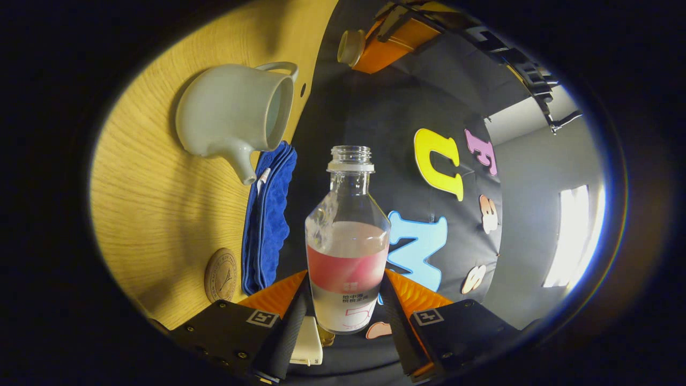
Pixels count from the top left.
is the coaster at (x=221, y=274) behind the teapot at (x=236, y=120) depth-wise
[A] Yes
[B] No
[A] Yes
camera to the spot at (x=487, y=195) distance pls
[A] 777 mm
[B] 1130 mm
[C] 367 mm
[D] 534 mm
[A] 777 mm
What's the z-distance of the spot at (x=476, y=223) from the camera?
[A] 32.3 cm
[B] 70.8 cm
[B] 70.8 cm
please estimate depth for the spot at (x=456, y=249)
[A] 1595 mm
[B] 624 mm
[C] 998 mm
[B] 624 mm
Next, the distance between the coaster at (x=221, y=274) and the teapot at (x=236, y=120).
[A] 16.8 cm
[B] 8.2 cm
[A] 16.8 cm
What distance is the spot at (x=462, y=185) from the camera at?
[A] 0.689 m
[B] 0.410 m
[A] 0.689 m
